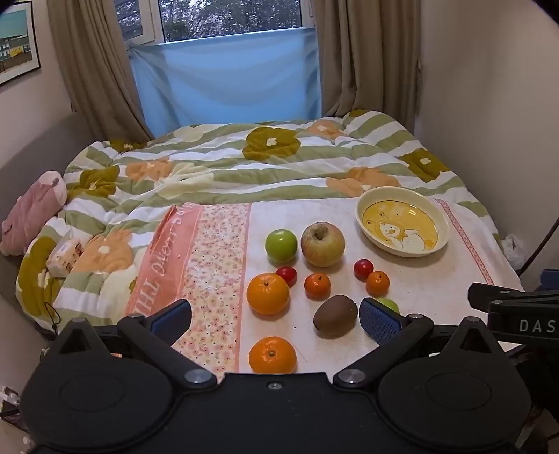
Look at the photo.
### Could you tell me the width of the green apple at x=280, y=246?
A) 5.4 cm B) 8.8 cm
A)

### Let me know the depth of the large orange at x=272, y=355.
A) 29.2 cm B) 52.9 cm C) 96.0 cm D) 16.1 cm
A)

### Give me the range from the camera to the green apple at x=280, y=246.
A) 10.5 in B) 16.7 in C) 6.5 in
B)

